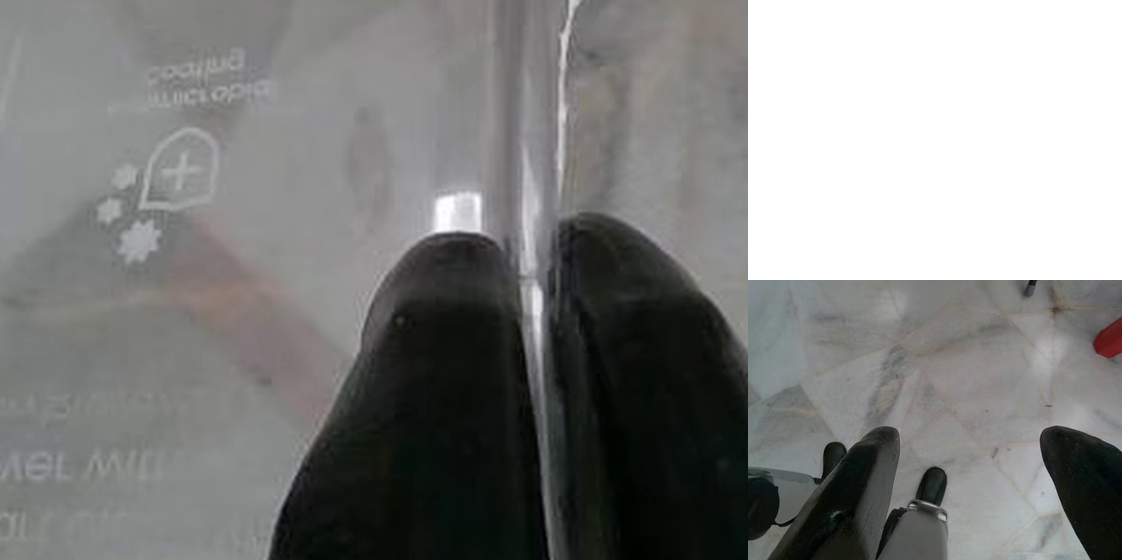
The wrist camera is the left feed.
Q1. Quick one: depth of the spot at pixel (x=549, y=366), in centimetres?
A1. around 8.7 cm

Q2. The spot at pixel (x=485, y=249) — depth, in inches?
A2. around 3.4 in

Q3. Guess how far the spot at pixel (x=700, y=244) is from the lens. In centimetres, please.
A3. around 64.8 cm

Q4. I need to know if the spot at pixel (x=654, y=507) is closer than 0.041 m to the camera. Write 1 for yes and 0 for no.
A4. 0

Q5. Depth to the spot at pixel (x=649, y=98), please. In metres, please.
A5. around 0.662 m

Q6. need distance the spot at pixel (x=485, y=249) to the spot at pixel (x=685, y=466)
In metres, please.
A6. around 0.030 m

